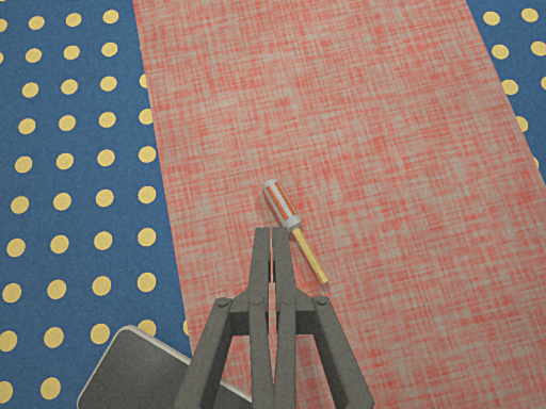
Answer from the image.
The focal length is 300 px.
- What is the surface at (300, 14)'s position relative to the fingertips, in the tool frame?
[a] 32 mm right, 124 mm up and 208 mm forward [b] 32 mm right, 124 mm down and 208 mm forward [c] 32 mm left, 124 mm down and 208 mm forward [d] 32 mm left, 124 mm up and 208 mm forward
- a
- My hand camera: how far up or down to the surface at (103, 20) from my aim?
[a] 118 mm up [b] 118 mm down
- a
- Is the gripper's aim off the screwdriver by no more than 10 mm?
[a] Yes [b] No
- b
